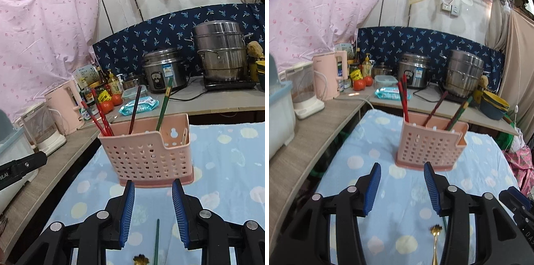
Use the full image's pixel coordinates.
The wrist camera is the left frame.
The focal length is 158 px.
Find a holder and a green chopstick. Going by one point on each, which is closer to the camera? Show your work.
Holder: at (149, 155), depth ≈ 31.5 cm
Green chopstick: at (155, 259), depth ≈ 22.1 cm
Comparison: 22.1 < 31.5
Closer to the camera: green chopstick
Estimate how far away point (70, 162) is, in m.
0.493
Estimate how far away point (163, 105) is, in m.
0.306
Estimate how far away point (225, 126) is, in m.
0.504
